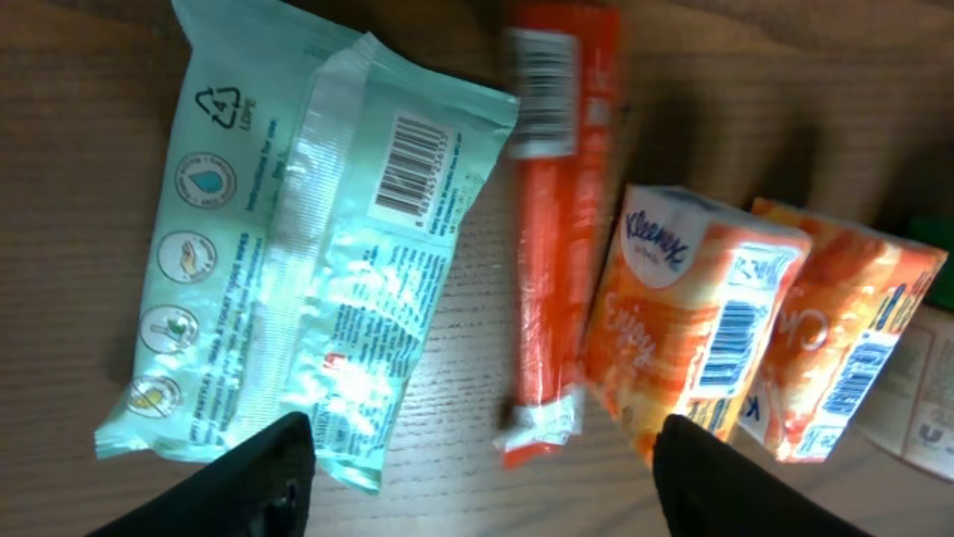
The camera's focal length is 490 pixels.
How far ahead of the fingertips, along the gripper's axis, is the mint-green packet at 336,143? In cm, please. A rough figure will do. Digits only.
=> 5
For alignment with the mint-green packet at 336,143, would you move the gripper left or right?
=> left
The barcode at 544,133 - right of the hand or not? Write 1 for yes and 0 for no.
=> 1
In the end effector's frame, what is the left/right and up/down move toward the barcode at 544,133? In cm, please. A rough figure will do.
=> right: 2, then up: 5
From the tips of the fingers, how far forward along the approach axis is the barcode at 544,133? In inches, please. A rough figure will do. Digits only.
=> 3
